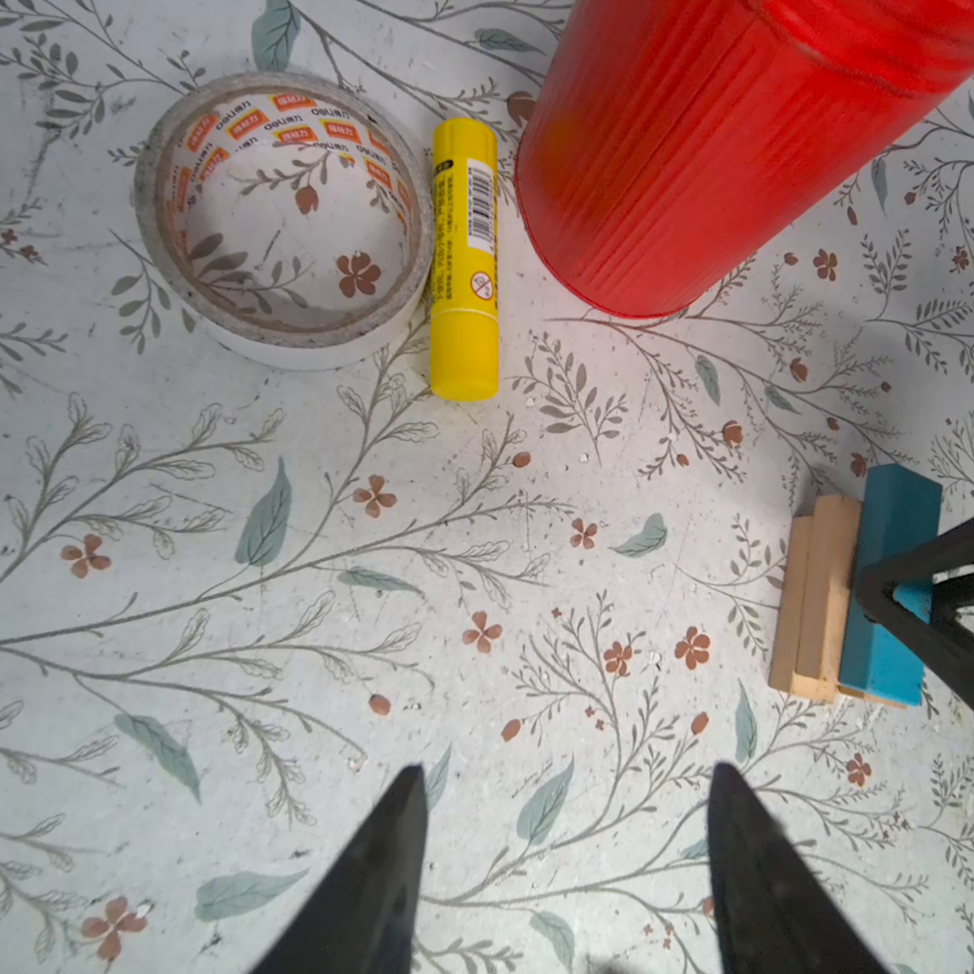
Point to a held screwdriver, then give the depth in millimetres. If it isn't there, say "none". none
Locate any tan planks with one point. If it isn't there, say "none". (812,605)
